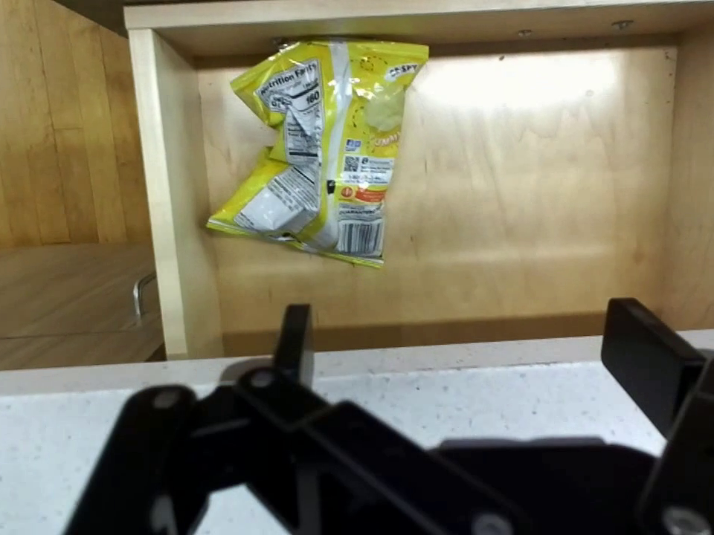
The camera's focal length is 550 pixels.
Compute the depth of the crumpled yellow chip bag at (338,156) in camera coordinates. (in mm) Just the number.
347

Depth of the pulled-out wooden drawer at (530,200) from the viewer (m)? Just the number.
0.400

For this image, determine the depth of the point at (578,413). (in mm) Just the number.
279

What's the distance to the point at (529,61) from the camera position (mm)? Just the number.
379

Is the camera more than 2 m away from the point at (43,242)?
No.

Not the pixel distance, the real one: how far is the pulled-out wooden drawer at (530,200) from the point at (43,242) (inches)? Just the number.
41.1

